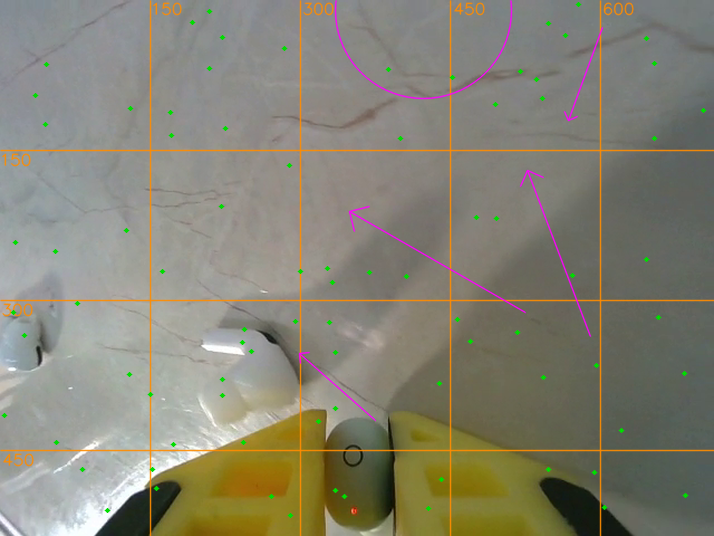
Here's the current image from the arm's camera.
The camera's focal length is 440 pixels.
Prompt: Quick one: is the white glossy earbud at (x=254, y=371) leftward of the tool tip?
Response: yes

